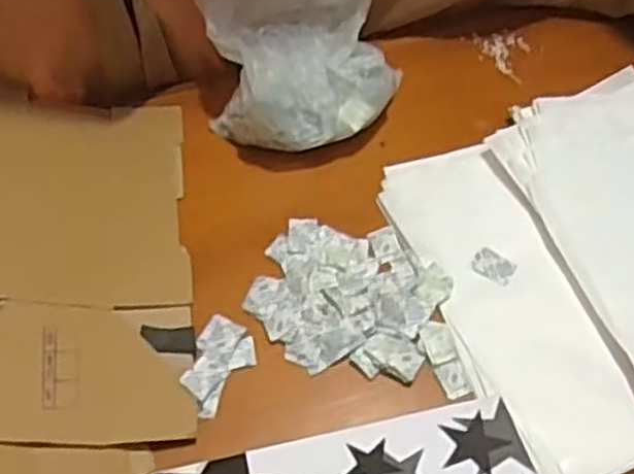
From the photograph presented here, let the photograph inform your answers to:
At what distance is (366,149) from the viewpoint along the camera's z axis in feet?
2.967

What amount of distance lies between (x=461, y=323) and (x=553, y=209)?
156mm

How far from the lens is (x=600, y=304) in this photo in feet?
2.498

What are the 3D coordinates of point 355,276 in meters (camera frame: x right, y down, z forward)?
(0.038, 0.039, 0.794)

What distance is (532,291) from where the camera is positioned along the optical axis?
792mm

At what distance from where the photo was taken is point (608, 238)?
0.791m

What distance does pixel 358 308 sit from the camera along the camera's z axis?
773 mm

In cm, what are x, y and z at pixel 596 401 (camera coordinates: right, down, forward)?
(25.6, 15.0, 74.0)

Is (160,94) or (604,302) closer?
(604,302)

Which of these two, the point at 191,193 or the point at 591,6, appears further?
the point at 591,6

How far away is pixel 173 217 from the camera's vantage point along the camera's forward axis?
2.779 ft

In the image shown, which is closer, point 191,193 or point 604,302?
point 604,302

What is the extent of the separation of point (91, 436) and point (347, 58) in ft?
1.550

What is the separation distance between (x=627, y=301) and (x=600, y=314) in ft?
0.089

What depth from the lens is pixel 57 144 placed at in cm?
85.8

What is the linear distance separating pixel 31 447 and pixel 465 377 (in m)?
0.391

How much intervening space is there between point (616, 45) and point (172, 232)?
57.6cm

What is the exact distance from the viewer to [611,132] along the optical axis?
0.862 meters

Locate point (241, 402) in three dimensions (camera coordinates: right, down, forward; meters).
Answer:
(-0.070, 0.154, 0.745)

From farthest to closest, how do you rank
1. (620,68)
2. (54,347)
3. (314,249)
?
(620,68)
(314,249)
(54,347)

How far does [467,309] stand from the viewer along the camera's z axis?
2.588ft

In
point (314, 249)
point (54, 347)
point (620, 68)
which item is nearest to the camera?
point (54, 347)

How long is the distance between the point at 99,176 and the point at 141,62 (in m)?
0.149
